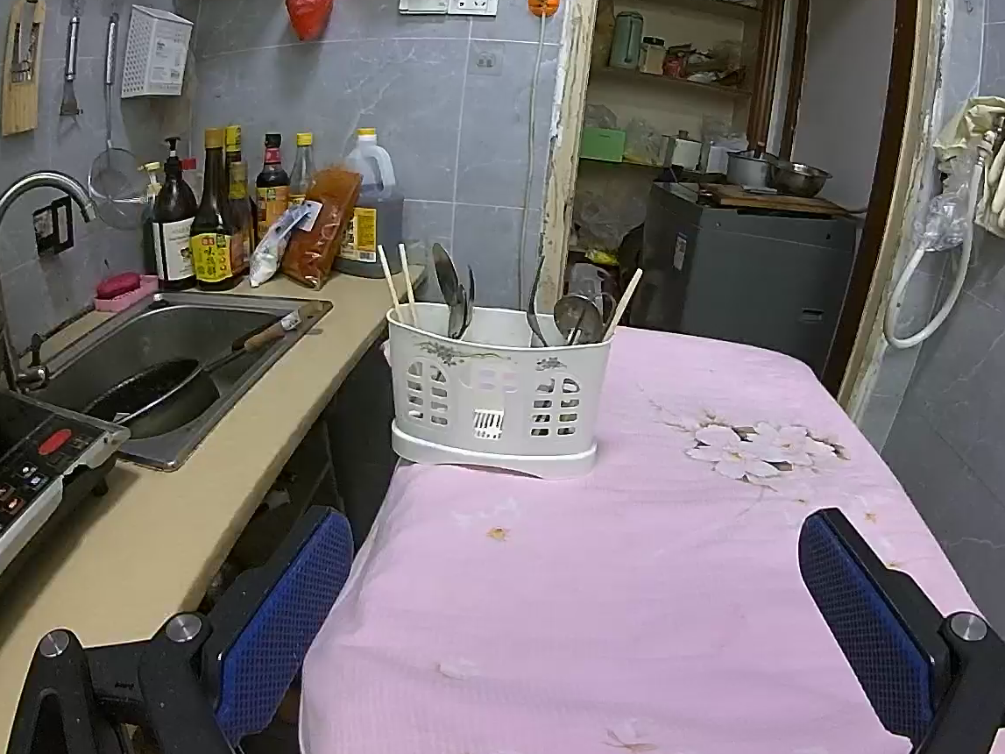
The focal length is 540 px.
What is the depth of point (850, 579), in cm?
8.3
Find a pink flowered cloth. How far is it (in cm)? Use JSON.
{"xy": [596, 680], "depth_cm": 27.5}
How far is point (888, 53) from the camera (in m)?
1.15
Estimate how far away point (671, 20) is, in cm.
191.2
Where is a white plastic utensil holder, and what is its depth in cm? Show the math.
Pixel: (475, 399)
Edges: (392, 378), (598, 402)
Size in the image = √((598 − 392)² + (402 − 378)²) = 207 px
True size ≈ 17.5 cm
Distance = focal length × true size ÷ size in the image = 540 × 17.5 ÷ 207 = 45.7 cm
